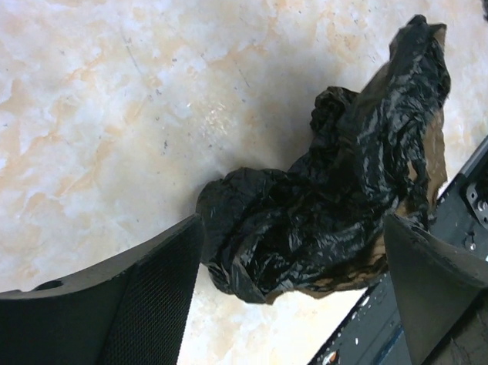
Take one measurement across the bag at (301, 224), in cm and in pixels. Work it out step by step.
Physical size ~ 19.9 cm
Edges: (221, 290), (443, 110)
Size in the image = sqrt((443 - 221)**2 + (290 - 110)**2) = 286 px
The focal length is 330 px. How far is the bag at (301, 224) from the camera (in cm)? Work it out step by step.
Distance = focal length * physical size / size in the image = 330 * 19.9 / 286 = 23.0 cm
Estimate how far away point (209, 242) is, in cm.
22.5
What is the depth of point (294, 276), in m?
0.208
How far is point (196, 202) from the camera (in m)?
0.258
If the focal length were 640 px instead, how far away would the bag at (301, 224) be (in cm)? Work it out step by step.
Distance = focal length * physical size / size in the image = 640 * 19.9 / 286 = 44.5 cm
